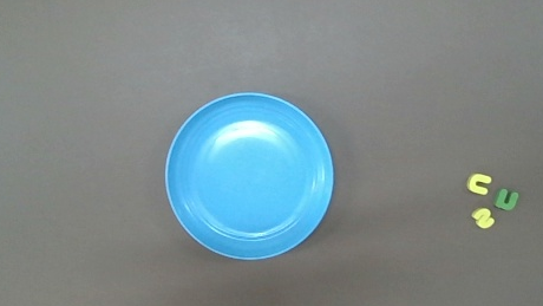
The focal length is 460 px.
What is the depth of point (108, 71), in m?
0.553
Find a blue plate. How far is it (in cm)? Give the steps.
Pixel: (249, 160)
Opposite edges: (165, 176), (333, 176)
Apparent size = 333 − 165 = 168 px
Physical size ≈ 19.8 cm
Distance from the camera = focal length × physical size / apparent size = 460 × 19.8 / 168 = 54.2 cm
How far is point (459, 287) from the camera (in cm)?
57.5
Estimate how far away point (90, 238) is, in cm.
57.9
